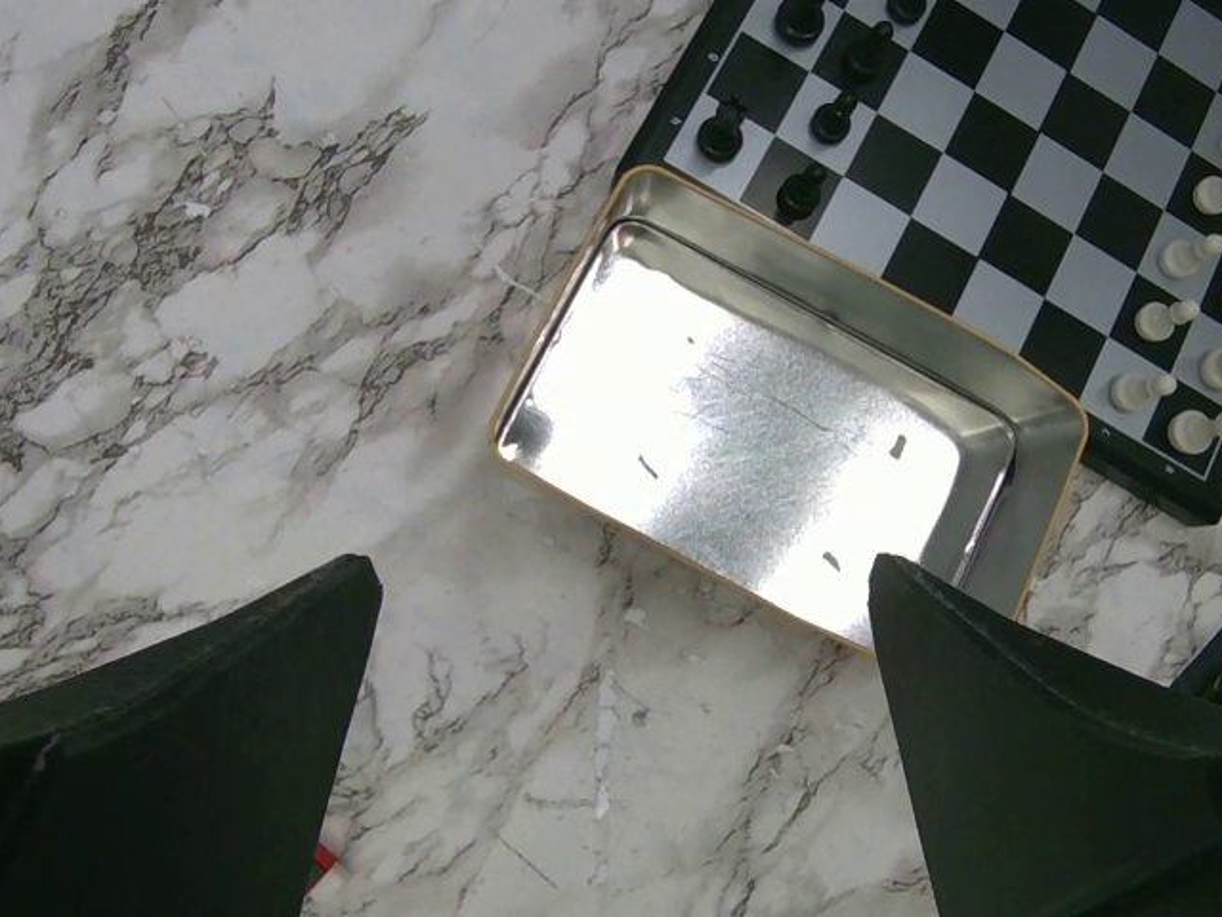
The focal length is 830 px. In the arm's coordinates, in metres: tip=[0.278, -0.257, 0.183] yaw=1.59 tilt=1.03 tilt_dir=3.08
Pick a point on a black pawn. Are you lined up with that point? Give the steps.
Black pawn: at (829, 123)
Where the gripper would land if lowered straight down: (576, 585)
Offset right in the image ≈ 0.094 m
Offset up in the image ≈ 0.178 m
Image right, in the arm's axes = (cos(yaw), sin(yaw)) = (cos(1.59), sin(1.59)) = (-0.019, 1.000)
Image up, in the arm's axes = (-sin(yaw), cos(yaw)) = (-1.000, -0.019)
Move = offset right * image right + offset up * image up = 0.094 * (-0.019, 1.000) + 0.178 * (-1.000, -0.019) = (-0.180, 0.091) m
Target = tip + move = (0.278, -0.257) + (-0.180, 0.091) = (0.098, -0.166) m
Distance to move = sqrt((-0.180)^2 + 0.091^2) = 0.202 m
Lined up (within 0.02 m)? 0.202 >= 0.02, so no
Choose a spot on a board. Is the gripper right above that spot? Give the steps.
Board: at (1049, 109)
Where the gripper would land if lowered straight down: (576, 585)
Offset right in the image ≈ 0.194 m
Offset up in the image ≈ 0.196 m
Image right, in the arm's axes = (cos(yaw), sin(yaw)) = (cos(1.59), sin(1.59)) = (-0.019, 1.000)
Image up, in the arm's axes = (-sin(yaw), cos(yaw)) = (-1.000, -0.019)
Move = offset right * image right + offset up * image up = 0.194 * (-0.019, 1.000) + 0.196 * (-1.000, -0.019) = (-0.200, 0.190) m
Target = tip + move = (0.278, -0.257) + (-0.200, 0.190) = (0.078, -0.067) m
Distance to move = sqrt((-0.200)^2 + 0.190^2) = 0.276 m
Lined up (within 0.02 m)? 0.276 >= 0.02, so no
